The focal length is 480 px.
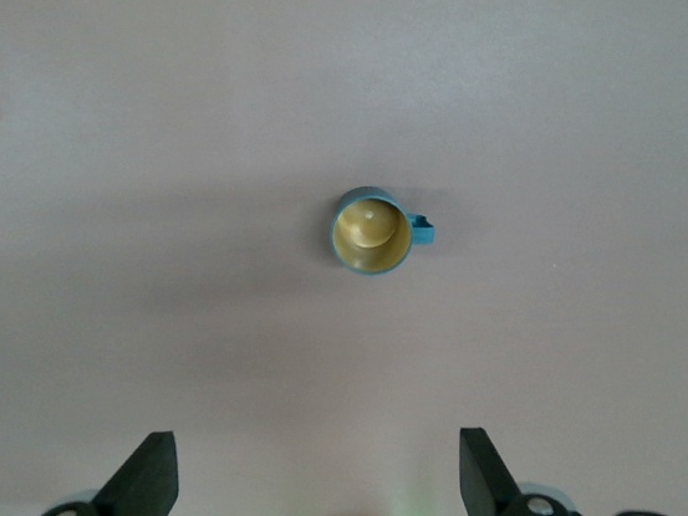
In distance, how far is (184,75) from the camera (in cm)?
53.2

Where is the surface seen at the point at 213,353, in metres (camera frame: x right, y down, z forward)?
(-0.169, 0.124, 0.624)

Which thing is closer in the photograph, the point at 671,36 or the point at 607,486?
the point at 671,36

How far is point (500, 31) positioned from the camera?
0.511 meters

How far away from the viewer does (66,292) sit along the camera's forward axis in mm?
607

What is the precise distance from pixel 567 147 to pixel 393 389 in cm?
36.5

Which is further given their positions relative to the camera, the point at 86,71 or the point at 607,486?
the point at 607,486

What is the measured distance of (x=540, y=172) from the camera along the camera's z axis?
1.803 ft

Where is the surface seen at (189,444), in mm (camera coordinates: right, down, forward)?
(-214, 259, 664)

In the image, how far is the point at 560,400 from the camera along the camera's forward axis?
2.065ft

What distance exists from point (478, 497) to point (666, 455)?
69.4cm

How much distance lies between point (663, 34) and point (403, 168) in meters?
0.308

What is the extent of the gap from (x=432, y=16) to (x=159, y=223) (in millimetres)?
387

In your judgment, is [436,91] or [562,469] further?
[562,469]

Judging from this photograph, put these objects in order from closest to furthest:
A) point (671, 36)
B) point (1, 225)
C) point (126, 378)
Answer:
point (671, 36) → point (1, 225) → point (126, 378)

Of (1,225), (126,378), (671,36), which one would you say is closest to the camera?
(671,36)

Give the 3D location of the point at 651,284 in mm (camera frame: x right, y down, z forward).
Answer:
(378, 32, 582)

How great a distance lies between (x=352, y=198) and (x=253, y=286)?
17.0 cm

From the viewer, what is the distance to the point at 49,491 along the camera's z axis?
2.277 ft

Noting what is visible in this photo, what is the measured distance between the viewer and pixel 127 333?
62.0 cm

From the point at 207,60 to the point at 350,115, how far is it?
0.547 feet

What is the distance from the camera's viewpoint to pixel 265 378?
63.3 centimetres

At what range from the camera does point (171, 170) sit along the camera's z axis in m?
0.561
